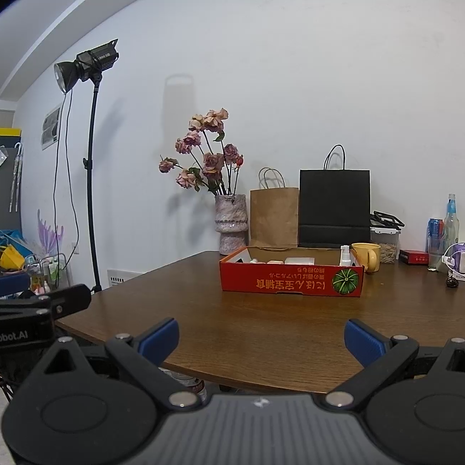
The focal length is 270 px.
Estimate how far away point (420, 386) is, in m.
0.054
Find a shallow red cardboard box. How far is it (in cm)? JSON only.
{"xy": [290, 282], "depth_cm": 59.3}
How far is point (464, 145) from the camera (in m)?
0.770
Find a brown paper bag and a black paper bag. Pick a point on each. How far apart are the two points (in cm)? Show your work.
Brown paper bag: at (274, 216), depth ≈ 102.3 cm
Black paper bag: at (334, 207), depth ≈ 90.0 cm
Offset across the image ≈ 20.5 cm
Depth offset = 102.3 − 90.0 = 12.3 cm
Distance = √(offset across the image² + depth offset²) = √(20.5² + 12.3²) = 23.9 cm
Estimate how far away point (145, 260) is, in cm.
136.6
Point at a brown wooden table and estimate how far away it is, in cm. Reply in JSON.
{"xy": [298, 322], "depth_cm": 46.5}
